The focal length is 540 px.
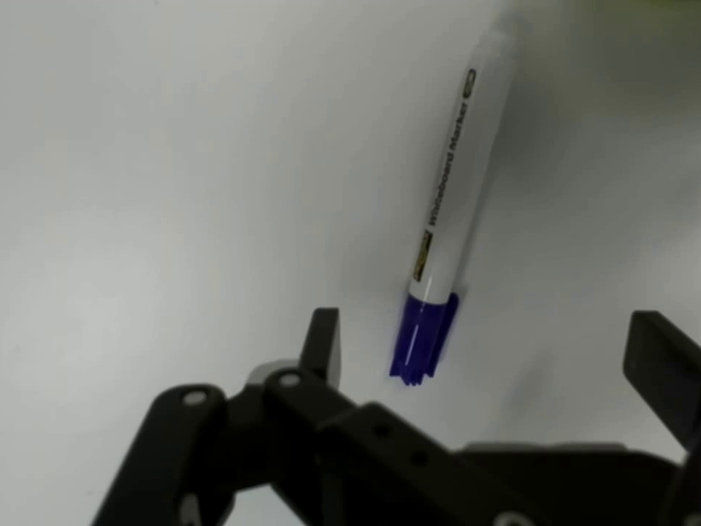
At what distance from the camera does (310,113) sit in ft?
0.63

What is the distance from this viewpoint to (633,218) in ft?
0.64

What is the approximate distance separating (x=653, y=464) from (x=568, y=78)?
135 mm

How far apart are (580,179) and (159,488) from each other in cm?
16.9

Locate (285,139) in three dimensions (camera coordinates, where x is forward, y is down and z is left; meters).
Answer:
(0.195, -0.045, 0.023)

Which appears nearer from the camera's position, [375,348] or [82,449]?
[375,348]

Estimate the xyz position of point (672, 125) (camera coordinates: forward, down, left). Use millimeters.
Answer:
(183, -49, -114)

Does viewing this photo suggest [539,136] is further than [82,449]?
No

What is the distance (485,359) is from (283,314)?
0.09 metres

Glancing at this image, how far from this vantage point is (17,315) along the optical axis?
0.23m

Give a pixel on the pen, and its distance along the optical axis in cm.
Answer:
(462, 171), 18.3 cm

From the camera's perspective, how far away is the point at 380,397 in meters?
0.23

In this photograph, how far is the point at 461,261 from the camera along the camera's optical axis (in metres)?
0.21

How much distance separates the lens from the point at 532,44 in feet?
0.58

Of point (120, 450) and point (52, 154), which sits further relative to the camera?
point (120, 450)

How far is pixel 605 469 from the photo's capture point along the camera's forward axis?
89mm

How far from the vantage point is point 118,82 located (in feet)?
0.63

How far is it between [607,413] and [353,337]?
0.388ft
